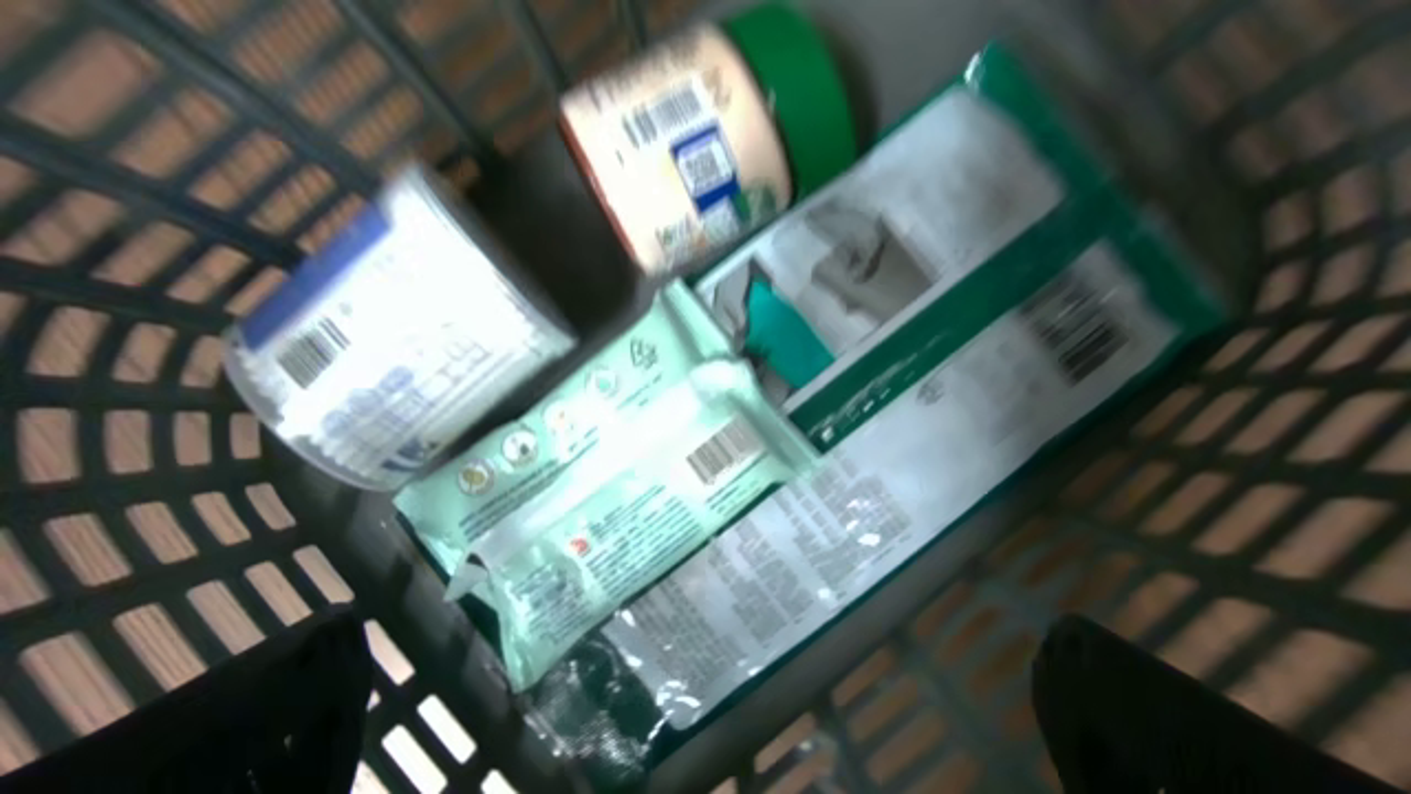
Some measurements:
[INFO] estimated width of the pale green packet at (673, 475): 5 centimetres
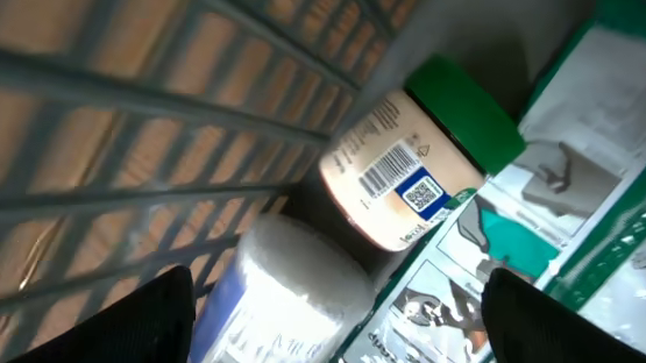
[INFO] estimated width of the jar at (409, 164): 6 centimetres
